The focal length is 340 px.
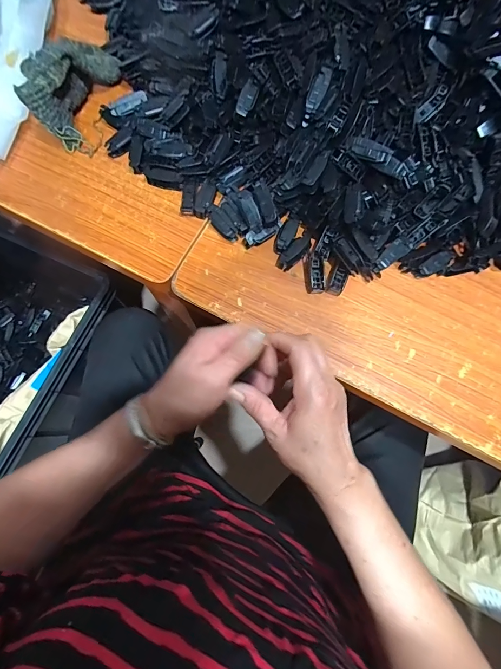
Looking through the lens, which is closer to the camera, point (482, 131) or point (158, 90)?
point (482, 131)

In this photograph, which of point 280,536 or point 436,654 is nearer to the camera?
point 436,654

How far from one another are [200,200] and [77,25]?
14.85 inches

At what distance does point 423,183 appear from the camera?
1.266 ft

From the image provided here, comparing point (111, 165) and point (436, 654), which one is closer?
point (436, 654)

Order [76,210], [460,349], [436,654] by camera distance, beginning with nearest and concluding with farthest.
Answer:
[436,654]
[460,349]
[76,210]

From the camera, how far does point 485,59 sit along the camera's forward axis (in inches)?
14.24

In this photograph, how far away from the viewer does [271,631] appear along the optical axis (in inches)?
9.44

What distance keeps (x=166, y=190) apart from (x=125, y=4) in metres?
0.278

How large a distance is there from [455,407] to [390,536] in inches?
6.27

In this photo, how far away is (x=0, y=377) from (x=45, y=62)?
0.743 meters

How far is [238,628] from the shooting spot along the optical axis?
0.764 feet

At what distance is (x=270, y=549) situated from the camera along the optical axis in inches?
14.89

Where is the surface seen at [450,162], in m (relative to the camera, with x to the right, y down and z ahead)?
(0.230, -0.197, 0.387)

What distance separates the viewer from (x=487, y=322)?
15.05 inches

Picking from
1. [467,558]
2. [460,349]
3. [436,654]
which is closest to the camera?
[436,654]

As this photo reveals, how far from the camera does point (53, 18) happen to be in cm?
48.9

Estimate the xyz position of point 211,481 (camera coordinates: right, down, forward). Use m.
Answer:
(-0.054, 0.203, 0.468)

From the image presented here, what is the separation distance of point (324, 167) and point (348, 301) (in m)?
0.149

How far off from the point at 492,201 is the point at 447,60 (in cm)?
17.7

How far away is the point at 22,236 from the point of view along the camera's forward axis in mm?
1104

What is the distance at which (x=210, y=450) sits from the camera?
2.904 ft

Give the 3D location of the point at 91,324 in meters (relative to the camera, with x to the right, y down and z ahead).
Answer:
(-0.323, -0.020, 0.683)
